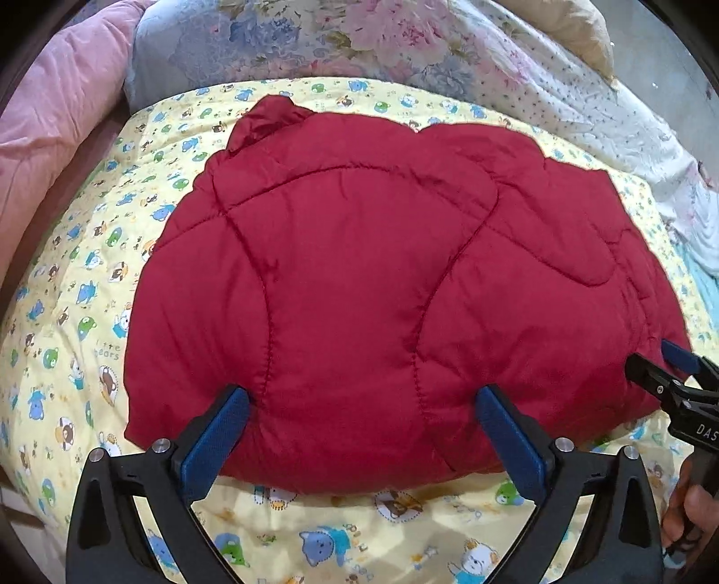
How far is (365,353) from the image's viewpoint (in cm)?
11.2

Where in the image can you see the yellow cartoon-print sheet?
(90, 287)

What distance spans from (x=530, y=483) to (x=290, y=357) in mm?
99

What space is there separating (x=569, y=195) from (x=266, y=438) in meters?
0.276

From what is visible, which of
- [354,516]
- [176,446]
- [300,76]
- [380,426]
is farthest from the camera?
[300,76]

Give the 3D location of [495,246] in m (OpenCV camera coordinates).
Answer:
(0.071, -0.030, 0.138)

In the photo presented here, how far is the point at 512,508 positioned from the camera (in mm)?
138

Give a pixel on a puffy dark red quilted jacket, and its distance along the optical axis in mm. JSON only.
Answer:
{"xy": [369, 287], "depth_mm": 122}

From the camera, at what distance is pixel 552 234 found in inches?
5.82

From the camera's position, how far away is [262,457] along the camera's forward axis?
105mm

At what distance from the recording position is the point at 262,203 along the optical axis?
144 mm

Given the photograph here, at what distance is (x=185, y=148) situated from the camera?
375mm

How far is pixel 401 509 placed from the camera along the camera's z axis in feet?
0.473

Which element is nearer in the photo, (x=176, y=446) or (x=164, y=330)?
(x=176, y=446)

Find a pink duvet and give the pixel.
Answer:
[49,134]

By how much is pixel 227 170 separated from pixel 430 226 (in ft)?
0.484

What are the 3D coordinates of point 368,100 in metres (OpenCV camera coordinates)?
(0.008, -0.388, 0.438)

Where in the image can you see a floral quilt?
(341, 40)

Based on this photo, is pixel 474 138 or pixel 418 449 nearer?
pixel 418 449

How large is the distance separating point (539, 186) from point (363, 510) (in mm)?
269

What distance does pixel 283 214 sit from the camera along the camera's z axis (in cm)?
14.0
